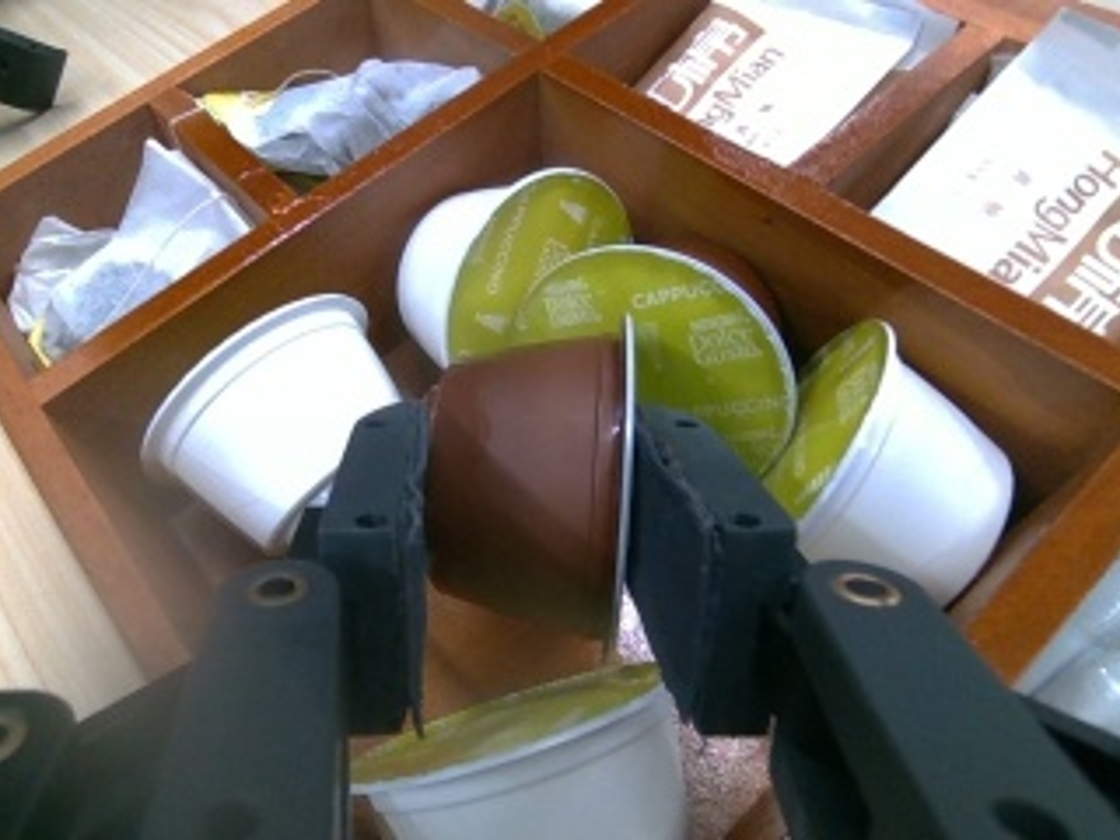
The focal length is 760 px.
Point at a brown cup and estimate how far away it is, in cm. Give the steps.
Position in the image: (526, 407)
Endpoints: (528, 348), (528, 617)
Size in the image = 617 - 348 = 269 px
Real size ≈ 3.8 cm
Depth = focal length * real size / size in the image = 760 * 3.8 / 269 = 10.7 cm
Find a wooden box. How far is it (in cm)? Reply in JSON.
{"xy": [1090, 411], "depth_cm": 10.9}
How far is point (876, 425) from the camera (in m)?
0.109
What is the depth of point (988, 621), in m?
0.092
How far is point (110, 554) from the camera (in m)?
0.116
